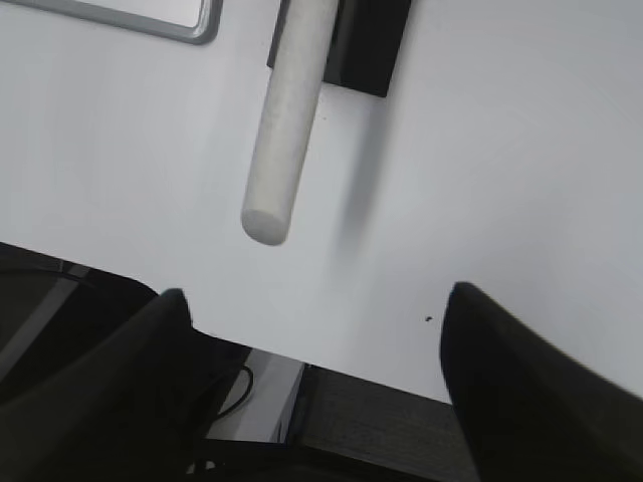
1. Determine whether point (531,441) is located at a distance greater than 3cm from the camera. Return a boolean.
true
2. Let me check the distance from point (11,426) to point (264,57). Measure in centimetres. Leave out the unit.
28.6
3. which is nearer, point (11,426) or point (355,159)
point (11,426)
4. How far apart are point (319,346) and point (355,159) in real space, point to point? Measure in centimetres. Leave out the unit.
13.2
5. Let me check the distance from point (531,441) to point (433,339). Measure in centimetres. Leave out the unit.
27.0
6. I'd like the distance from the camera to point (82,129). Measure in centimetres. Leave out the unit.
33.1
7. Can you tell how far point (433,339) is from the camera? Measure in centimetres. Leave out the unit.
33.9
